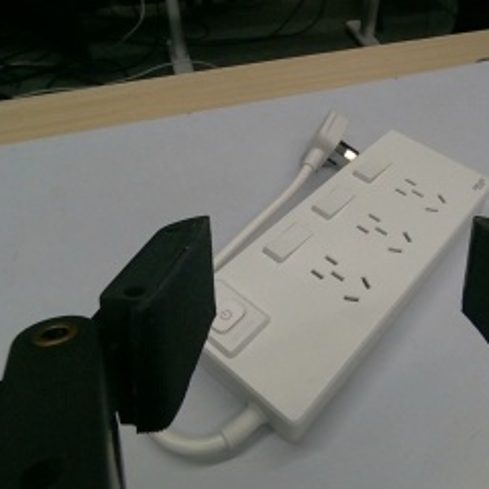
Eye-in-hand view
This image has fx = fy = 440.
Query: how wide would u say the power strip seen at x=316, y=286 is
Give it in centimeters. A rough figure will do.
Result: The span of the power strip seen at x=316, y=286 from edge to edge is 9 cm.
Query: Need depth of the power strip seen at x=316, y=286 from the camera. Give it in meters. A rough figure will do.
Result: Measured from the camera, the power strip seen at x=316, y=286 is 0.24 m away.
